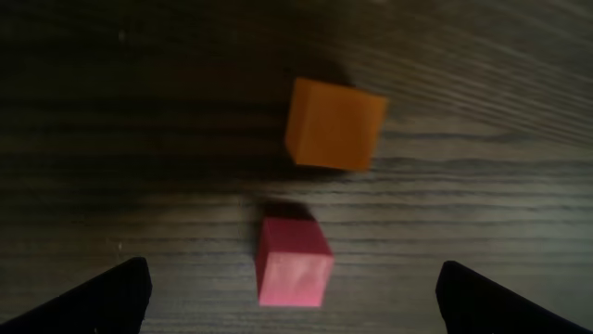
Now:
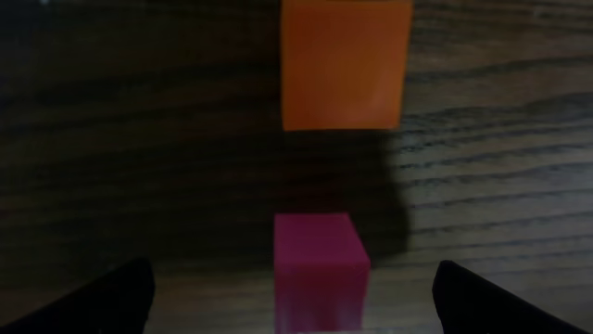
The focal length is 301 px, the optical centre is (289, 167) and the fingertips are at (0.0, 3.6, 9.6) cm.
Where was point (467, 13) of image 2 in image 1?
[416, 98]
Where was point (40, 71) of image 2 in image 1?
[104, 86]
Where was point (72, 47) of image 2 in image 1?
[135, 73]
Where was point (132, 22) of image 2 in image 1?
[187, 65]
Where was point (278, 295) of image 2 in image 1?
[265, 273]
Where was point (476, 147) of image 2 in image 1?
[410, 185]
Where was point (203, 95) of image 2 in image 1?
[228, 124]
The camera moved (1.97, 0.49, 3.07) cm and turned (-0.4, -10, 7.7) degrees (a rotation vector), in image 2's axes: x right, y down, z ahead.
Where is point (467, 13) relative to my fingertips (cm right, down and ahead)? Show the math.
Same point in image 1: (416, 98)
Lens distortion: small
With the camera's turn undone = (416, 98) rotated by (0.4, 10, -7.7) degrees = (472, 67)
Shift in y = 67 − 13 = 54 px
Pixels from centre = 67 − 167 = -100 px
Depth = (focal length × move down − pixels from centre × move ahead) ÷ shift = (301 × 0.49 − (-100) × 3.07) ÷ 54 = (147.49 − (-307)) ÷ 54 = 454.49 ÷ 54 = 8.4 cm
Right of the camera = (x − centre x) × depth ÷ focal length = (467 − 289) × 8.4 ÷ 301 = 5.0 cm
Down from the camera = (y − centre y) × depth ÷ focal length = (13 − 167) × 8.4 ÷ 301 = -4.3 cm
Offset = (right, down, depth) − fingertips = (5.0, -4.3, 8.4) − (0.0, 3.6, 9.6) = (5.0, -7.9, -1.2) cm
Would closing now pinch that exact spot? no
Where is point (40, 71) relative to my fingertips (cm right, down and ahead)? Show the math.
Same point in image 1: (104, 86)
Lens distortion: small
With the camera's turn undone = (104, 86) rotated by (0.4, 10, -7.7) degrees = (161, 111)
Shift in x = 161 − 40 = 121 px
Pixels from centre = 161 − 289 = -128 px
Depth = (focal length × move right − pixels from centre × move ahead) ÷ shift = (301 × 1.97 − (-128) × 3.07) ÷ 121 = (592.97 − (-392.96)) ÷ 121 = 985.93 ÷ 121 = 8.1 cm
Right of the camera = (x − centre x) × depth ÷ focal length = (40 − 289) × 8.1 ÷ 301 = -6.7 cm
Down from the camera = (y − centre y) × depth ÷ focal length = (71 − 167) × 8.1 ÷ 301 = -2.6 cm
Offset = (right, down, depth) − fingertips = (-6.7, -2.6, 8.1) − (0.0, 3.6, 9.6) = (-6.7, -6.2, -1.5) cm
Would closing now pinch that exact spot? no
